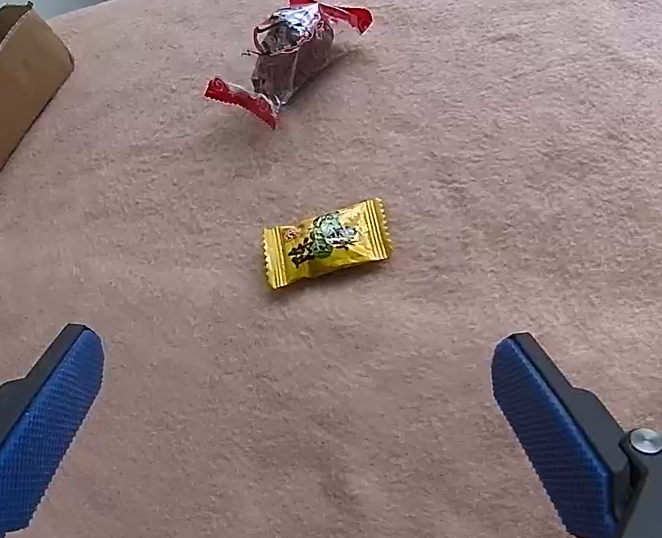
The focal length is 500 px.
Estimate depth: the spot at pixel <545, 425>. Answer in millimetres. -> About 87 mm
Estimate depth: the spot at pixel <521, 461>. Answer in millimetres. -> About 137 mm
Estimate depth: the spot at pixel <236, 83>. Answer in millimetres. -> About 248 mm
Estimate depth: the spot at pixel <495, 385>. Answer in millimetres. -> About 112 mm
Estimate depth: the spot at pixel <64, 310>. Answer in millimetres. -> About 218 mm
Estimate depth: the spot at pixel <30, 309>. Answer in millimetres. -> About 226 mm
